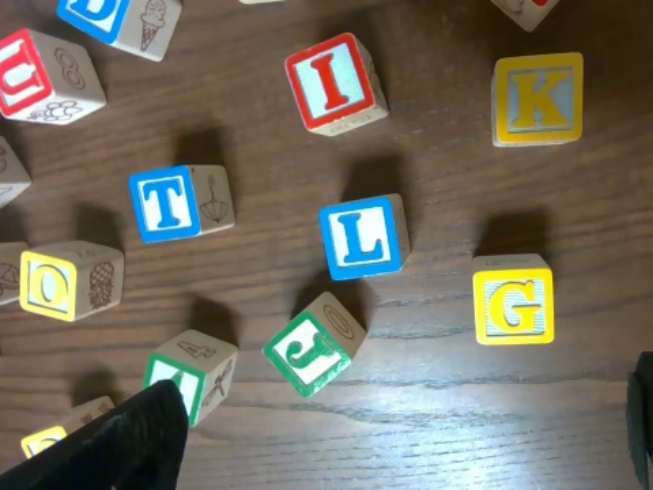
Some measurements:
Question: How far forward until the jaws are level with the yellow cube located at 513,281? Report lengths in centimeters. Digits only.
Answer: 7.7

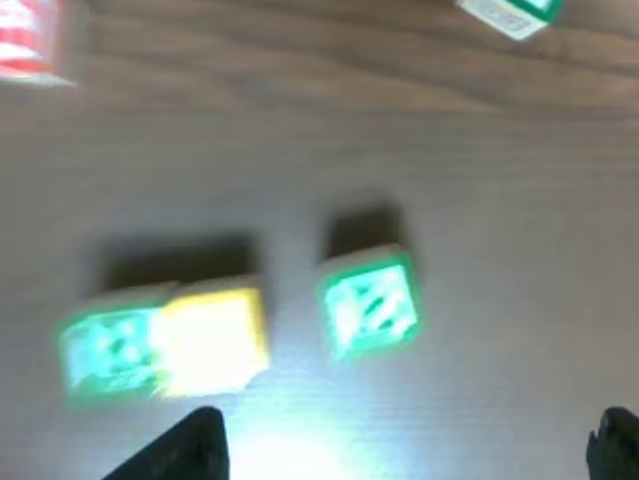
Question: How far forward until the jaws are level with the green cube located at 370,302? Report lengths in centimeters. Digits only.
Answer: 11.2

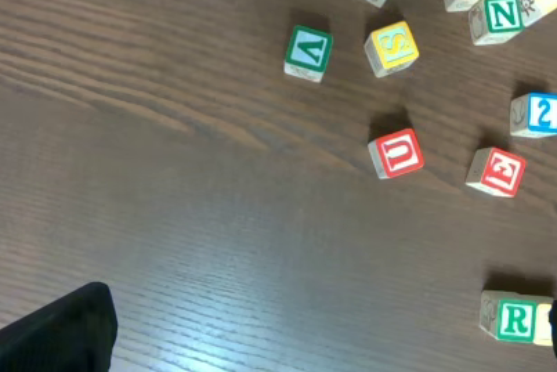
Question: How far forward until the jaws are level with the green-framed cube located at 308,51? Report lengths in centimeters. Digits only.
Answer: 25.9

